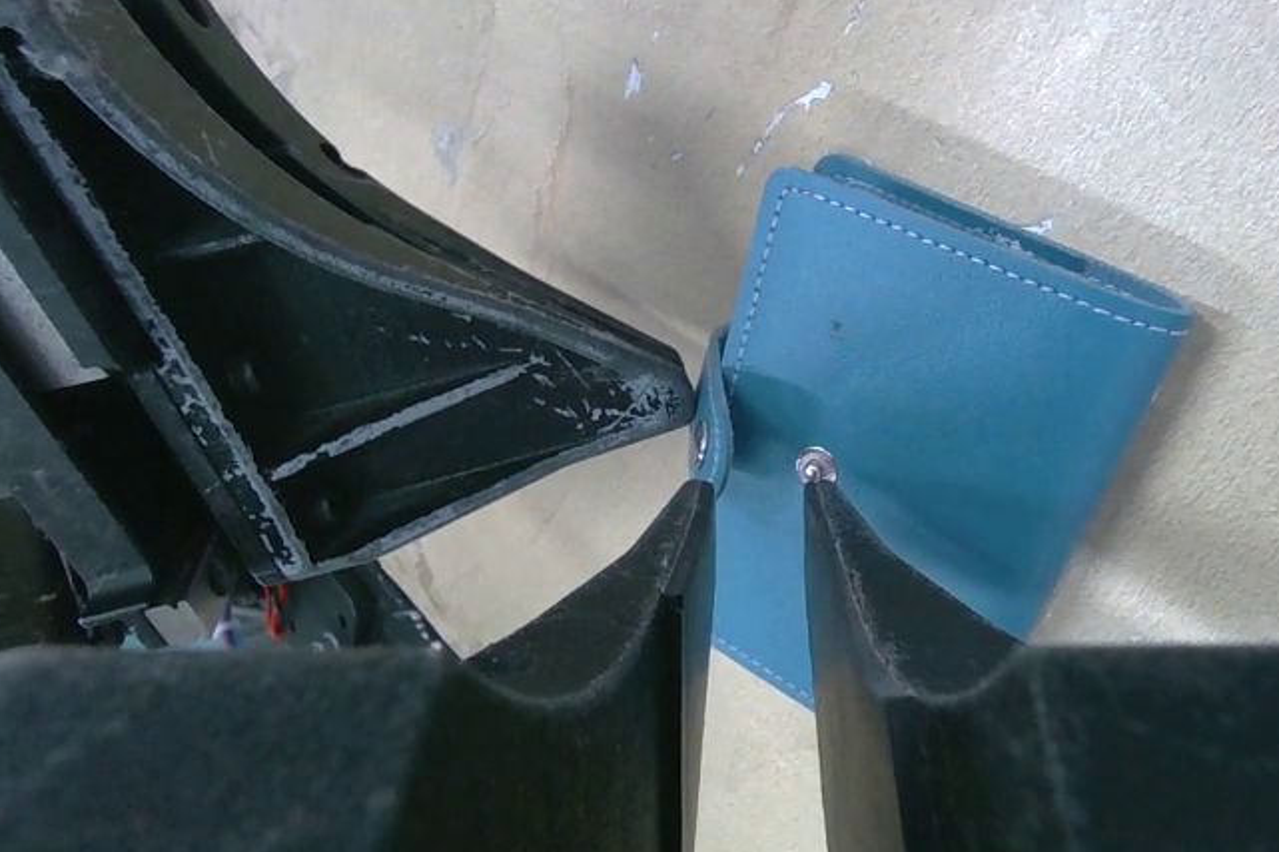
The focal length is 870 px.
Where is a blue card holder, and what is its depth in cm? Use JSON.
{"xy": [934, 348], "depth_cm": 14.9}
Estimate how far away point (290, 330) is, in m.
0.148
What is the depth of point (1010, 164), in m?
0.156
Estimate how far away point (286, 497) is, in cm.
15.1
